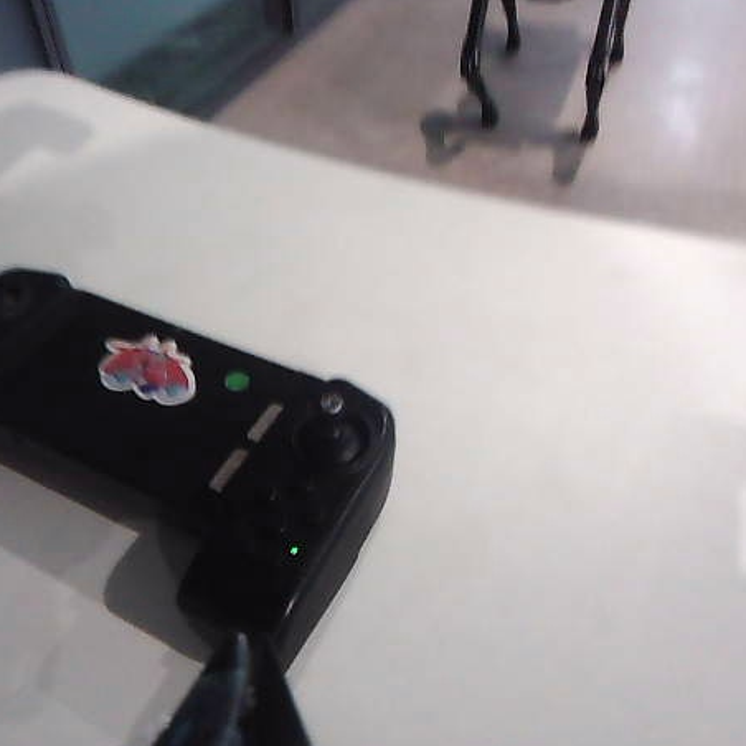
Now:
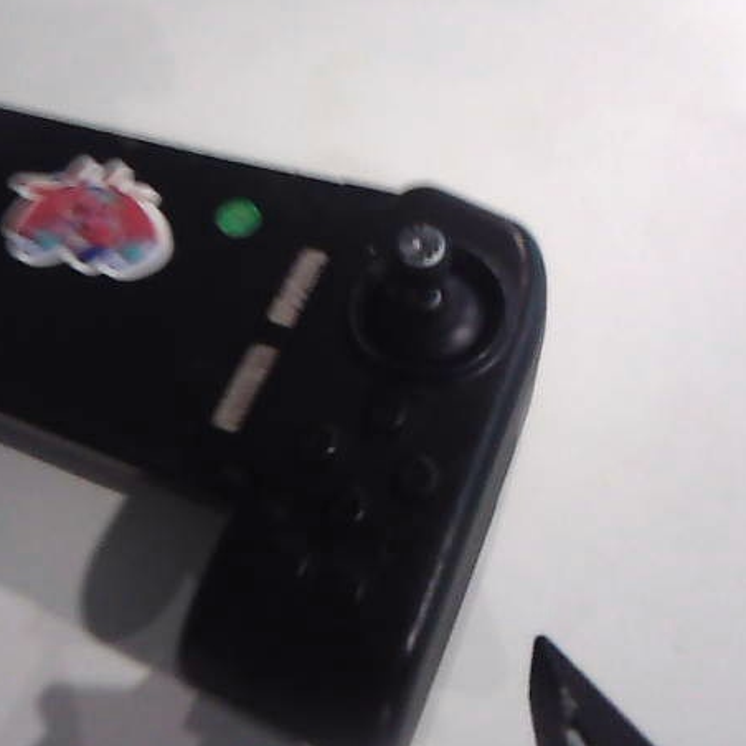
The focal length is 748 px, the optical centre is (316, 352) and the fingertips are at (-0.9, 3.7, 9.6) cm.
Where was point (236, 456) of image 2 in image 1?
[220, 502]
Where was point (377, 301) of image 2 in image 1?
[306, 432]
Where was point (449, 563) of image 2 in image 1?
[322, 560]
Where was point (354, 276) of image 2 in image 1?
[296, 418]
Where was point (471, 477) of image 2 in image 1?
[341, 519]
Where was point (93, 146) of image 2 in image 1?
[157, 328]
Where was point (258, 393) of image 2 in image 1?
[235, 473]
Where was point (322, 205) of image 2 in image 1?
[284, 381]
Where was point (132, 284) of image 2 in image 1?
[170, 407]
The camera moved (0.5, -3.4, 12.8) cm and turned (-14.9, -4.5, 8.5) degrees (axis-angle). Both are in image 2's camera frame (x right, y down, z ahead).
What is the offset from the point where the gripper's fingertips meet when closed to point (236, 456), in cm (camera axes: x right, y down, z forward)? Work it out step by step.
In image 1: (220, 502)
Lens distortion: small
Corrected for the turn = (220, 502) rotated by (14.9, 4.5, -8.5) degrees = (289, 314)
Parallax in y = 314 - 456 = -142 px
Pixels from centre = 314 - 352 = -38 px
Depth = (focal length * move down - pixels from centre * move ahead) / parallax = (748 * (-3.4) - (-38) * 12.8) / (-142) = (-2543.2 - (-486.4)) / (-142) = -2056.8 / (-142) = 14.5 cm
Right of the camera = (x - centre x) * depth / focal length = (236 - 316) * 14.5 / 748 = -1.6 cm
Down from the camera = (y - centre y) * depth / focal length = (456 - 352) * 14.5 / 748 = 2.0 cm
Offset = (right, down, depth) - fingertips = (-1.6, 2.0, 14.5) - (-0.9, 3.7, 9.6) = (-0.7, -1.7, 4.9) cm
Is that point where the fingertips would close? no
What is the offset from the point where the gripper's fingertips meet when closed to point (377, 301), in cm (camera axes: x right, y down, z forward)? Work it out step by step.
In image 1: (306, 432)
Lens distortion: small
Corrected for the turn = (306, 432) rotated by (14.9, 4.5, -8.5) degrees = (363, 233)
Parallax in y = 233 - 301 = -68 px
Pixels from centre = 233 - 352 = -119 px
Depth = (focal length * move down - pixels from centre * move ahead) / parallax = (748 * (-3.4) - (-119) * 12.8) / (-68) = (-2543.2 - (-1523.2)) / (-68) = -1020 / (-68) = 15.0 cm
Right of the camera = (x - centre x) * depth / focal length = (377 - 316) * 15.0 / 748 = 1.2 cm
Down from the camera = (y - centre y) * depth / focal length = (301 - 352) * 15.0 / 748 = -1.0 cm
Offset = (right, down, depth) - fingertips = (1.2, -1.0, 15.0) - (-0.9, 3.7, 9.6) = (2.1, -4.7, 5.4) cm
Is that point where the fingertips would close? no
